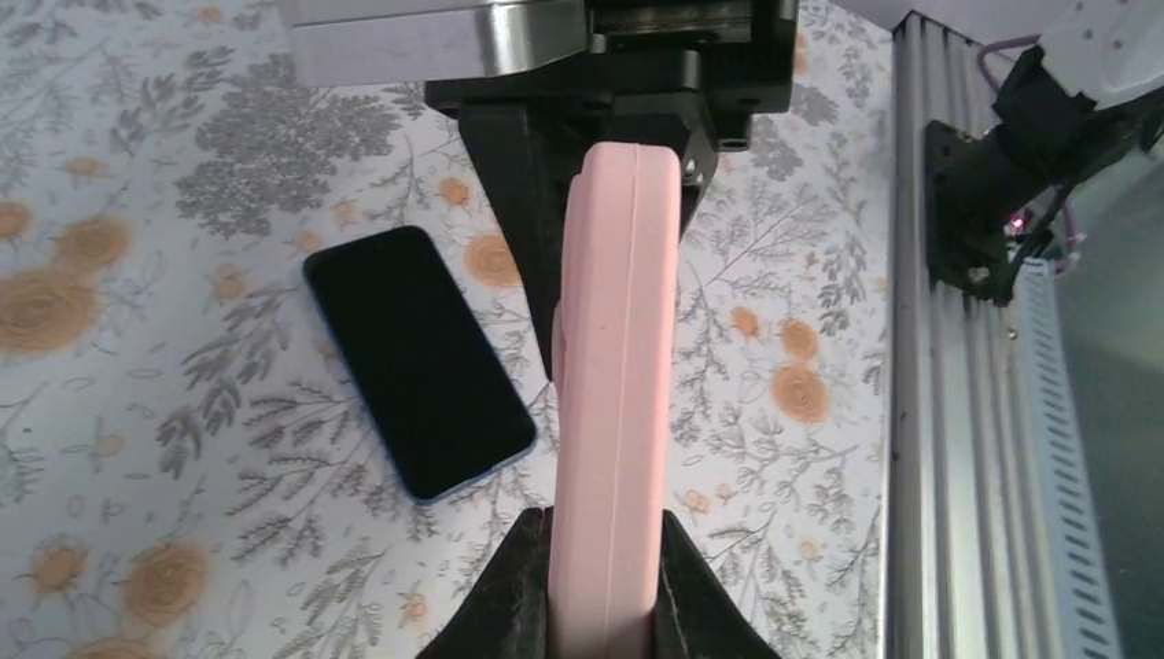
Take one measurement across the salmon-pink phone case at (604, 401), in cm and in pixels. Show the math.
Real span: about 1.3 cm
Edges: (560, 399), (667, 404)
Span in pixels = sqrt((667 - 560)^2 + (404 - 399)^2) = 107 px
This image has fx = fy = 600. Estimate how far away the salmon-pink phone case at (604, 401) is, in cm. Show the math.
Depth = focal length * real span / span in pixels = 600 * 1.3 / 107 = 7.3 cm
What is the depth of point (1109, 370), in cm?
46.1
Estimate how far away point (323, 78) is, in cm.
9.5
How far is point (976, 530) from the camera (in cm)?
35.4
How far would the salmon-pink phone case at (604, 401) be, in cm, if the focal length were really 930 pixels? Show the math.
Depth = focal length * real span / span in pixels = 930 * 1.3 / 107 = 11.3 cm
